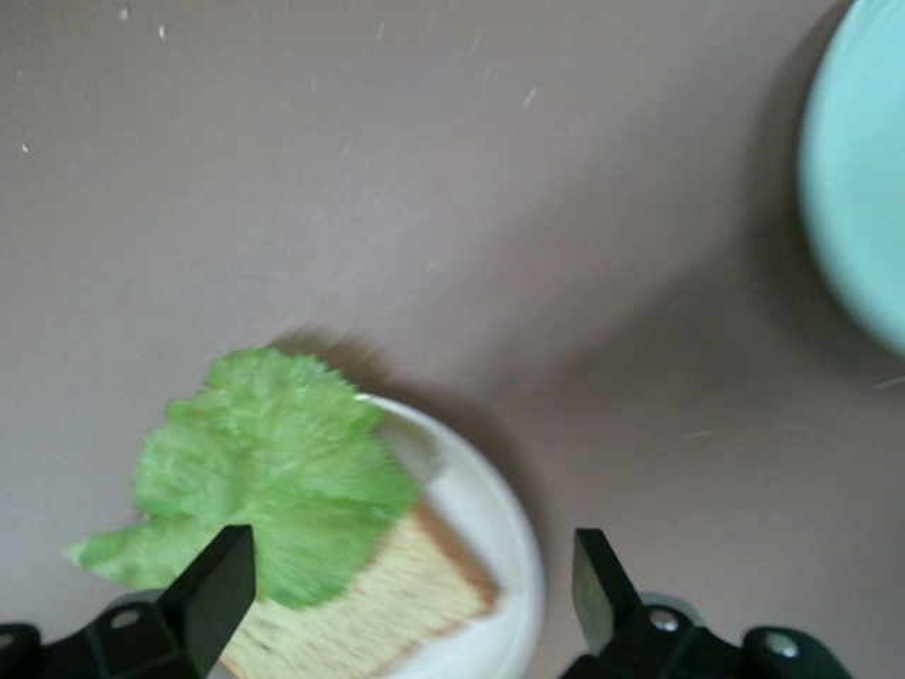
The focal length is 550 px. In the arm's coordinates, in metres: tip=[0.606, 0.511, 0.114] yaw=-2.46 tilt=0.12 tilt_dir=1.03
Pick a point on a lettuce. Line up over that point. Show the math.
Lettuce: at (270, 474)
Where the gripper would land: (453, 439)
Error right in the image ≈ -0.084 m
Error up in the image ≈ -0.017 m
Image right, in the arm's axes = (cos(yaw), sin(yaw)) = (cos(-2.46), sin(-2.46)) = (-0.777, -0.630)
Image up, in the arm's axes = (-sin(yaw), cos(yaw)) = (0.630, -0.777)
Move = error right × image right + error up × image up = -0.084 × (-0.777, -0.630) + (-0.017) × (0.630, -0.777) = (0.055, 0.066) m
New position = tip + move = (0.606, 0.511) + (0.055, 0.066) = (0.661, 0.577) m
Length of the move = √(0.055² + 0.066²) = 0.086 m
Lined up to begin with (within 0.02 m)? 0.086 ≥ 0.02, so no
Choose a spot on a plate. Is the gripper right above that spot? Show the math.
Plate: at (494, 531)
Where the gripper would land: (453, 439)
Error right in the image ≈ 0.019 m
Error up in the image ≈ -0.051 m
Image right, in the arm's axes = (cos(yaw), sin(yaw)) = (cos(-2.46), sin(-2.46)) = (-0.777, -0.630)
Image up, in the arm's axes = (-sin(yaw), cos(yaw)) = (0.630, -0.777)
Move = error right × image right + error up × image up = 0.019 × (-0.777, -0.630) + (-0.051) × (0.630, -0.777) = (-0.047, 0.028) m
New position = tip + move = (0.606, 0.511) + (-0.047, 0.028) = (0.559, 0.539) m
Length of the move = √((-0.047)² + 0.028²) = 0.055 m
Lined up (within 0.02 m)? 0.055 ≥ 0.02, so no
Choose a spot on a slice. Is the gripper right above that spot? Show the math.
Slice: at (371, 613)
Where the gripper would land: (453, 439)
Error right in the image ≈ -0.043 m
Error up in the image ≈ -0.096 m
Image right, in the arm's axes = (cos(yaw), sin(yaw)) = (cos(-2.46), sin(-2.46)) = (-0.777, -0.630)
Image up, in the arm's axes = (-sin(yaw), cos(yaw)) = (0.630, -0.777)
Move = error right × image right + error up × image up = -0.043 × (-0.777, -0.630) + (-0.096) × (0.630, -0.777) = (-0.027, 0.102) m
New position = tip + move = (0.606, 0.511) + (-0.027, 0.102) = (0.579, 0.613) m
Length of the move = √((-0.027)² + 0.102²) = 0.106 m
Lined up (within 0.02 m)? 0.106 ≥ 0.02, so no
